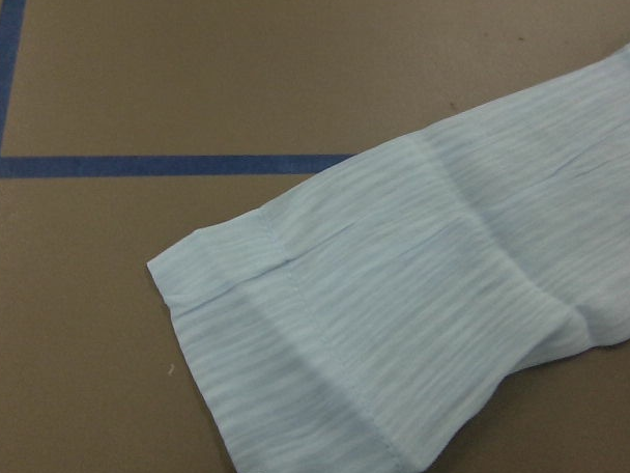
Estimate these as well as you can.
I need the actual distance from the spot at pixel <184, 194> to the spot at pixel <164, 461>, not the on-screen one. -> 9.9 centimetres
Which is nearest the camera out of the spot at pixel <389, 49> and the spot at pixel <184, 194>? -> The spot at pixel <184, 194>
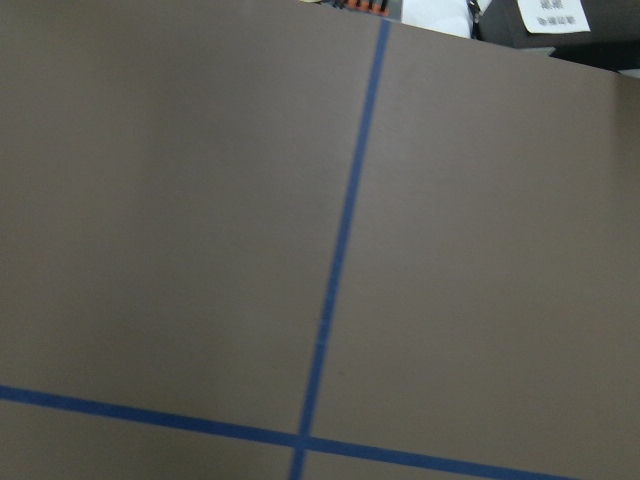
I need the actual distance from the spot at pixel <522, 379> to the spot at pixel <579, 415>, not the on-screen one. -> 5.8 centimetres
